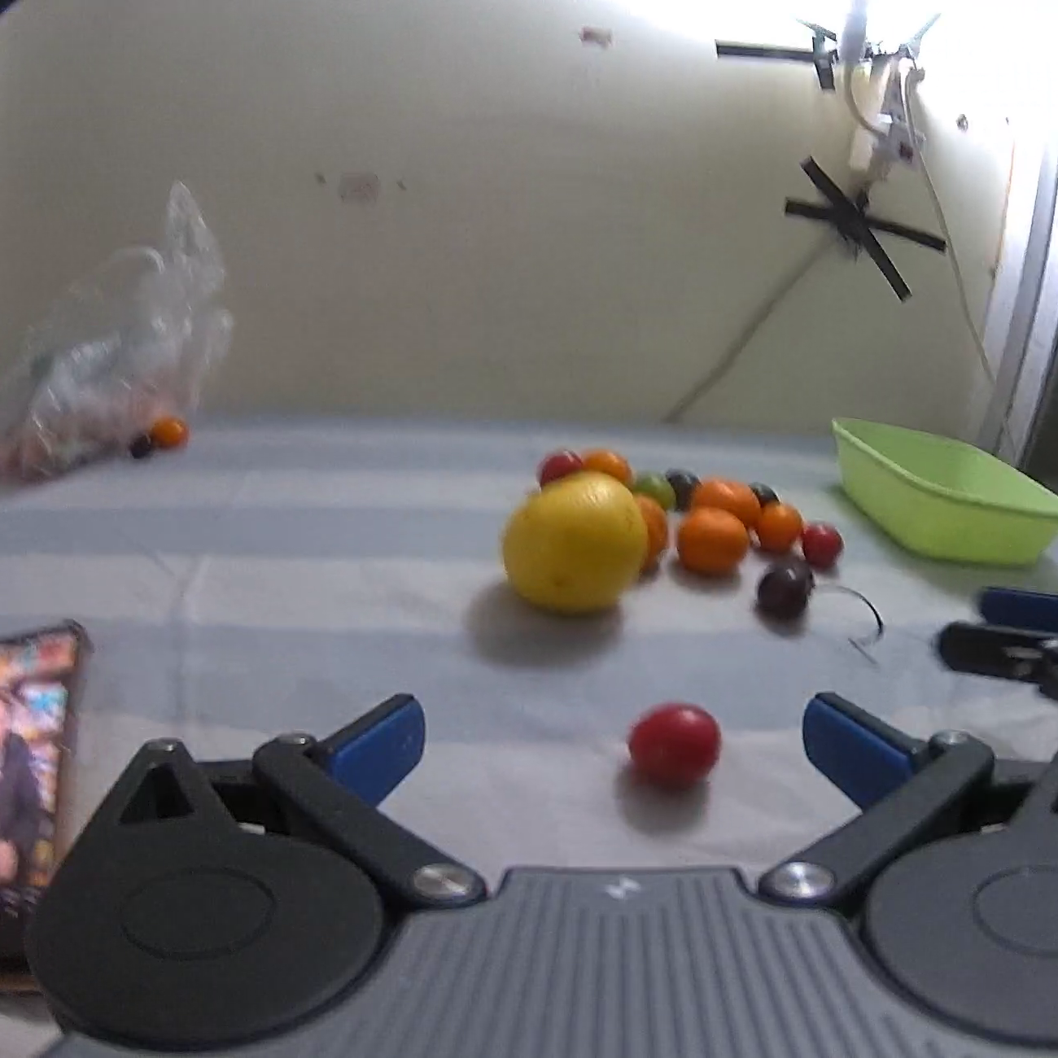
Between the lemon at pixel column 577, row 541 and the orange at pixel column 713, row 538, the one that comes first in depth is the lemon.
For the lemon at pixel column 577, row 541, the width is 6.2 cm.
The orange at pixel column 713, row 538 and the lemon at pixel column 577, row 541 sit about 9.0 cm from each other.
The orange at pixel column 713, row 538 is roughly 3.8 cm across.
